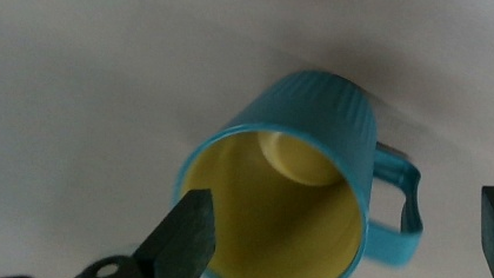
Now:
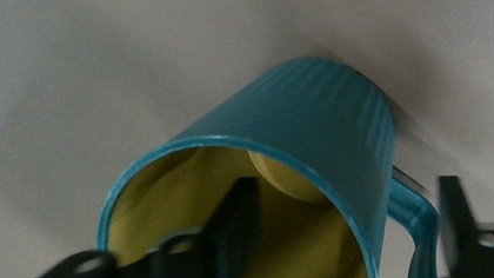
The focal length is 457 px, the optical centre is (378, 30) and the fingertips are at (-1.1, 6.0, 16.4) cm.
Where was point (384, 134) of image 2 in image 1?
[367, 123]
